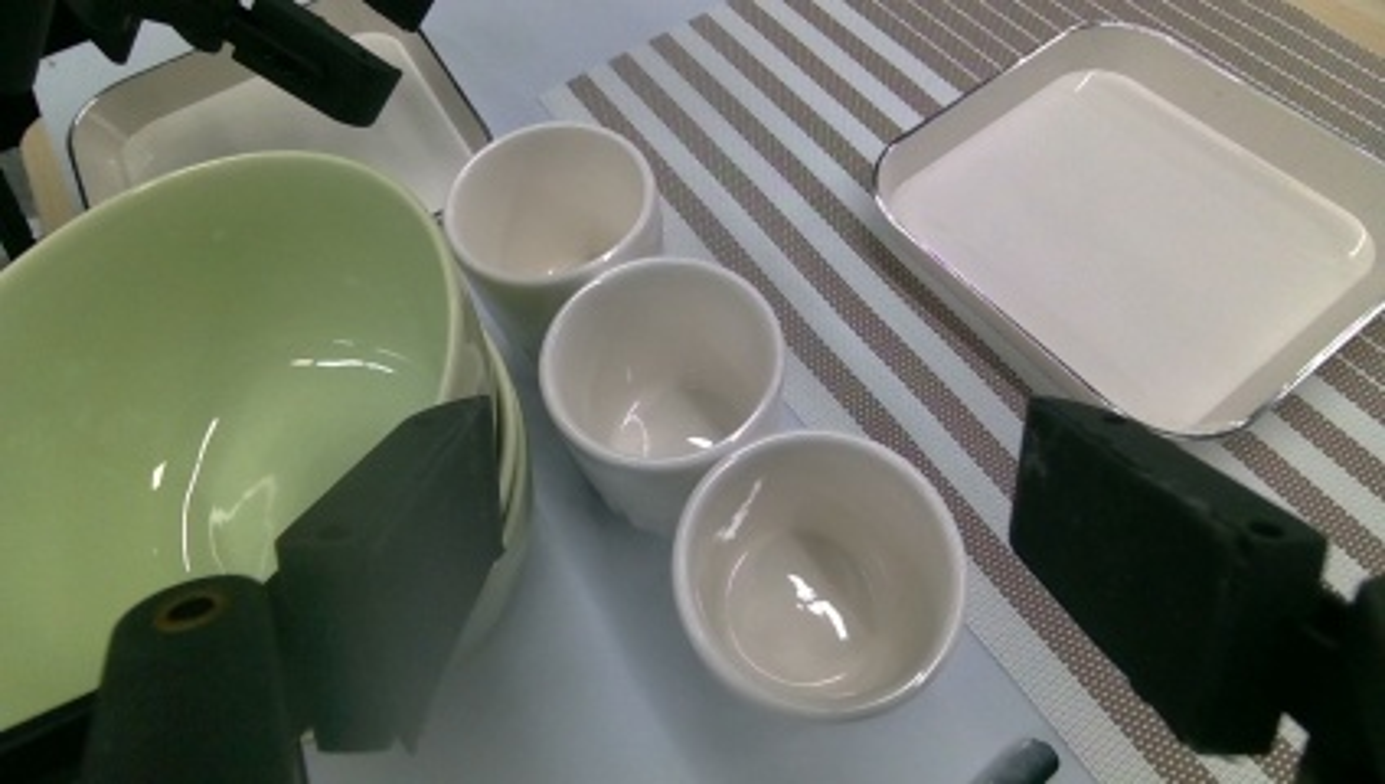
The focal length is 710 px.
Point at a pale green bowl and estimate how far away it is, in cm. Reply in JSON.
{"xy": [236, 318], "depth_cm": 18.6}
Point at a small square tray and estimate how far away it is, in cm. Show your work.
Location: (1138, 217)
Edge pixels: (999, 76), (1311, 369)
Size in the image = √((1311 − 999)² + (369 − 76)²) = 428 px
Physical size ≈ 15.4 cm
Distance = focal length × physical size ÷ size in the image = 710 × 15.4 ÷ 428 = 25.5 cm
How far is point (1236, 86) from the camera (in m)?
0.27
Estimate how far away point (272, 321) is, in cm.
18.9
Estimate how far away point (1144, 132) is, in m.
0.29
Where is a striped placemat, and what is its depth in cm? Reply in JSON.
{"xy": [762, 99], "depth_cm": 31.2}
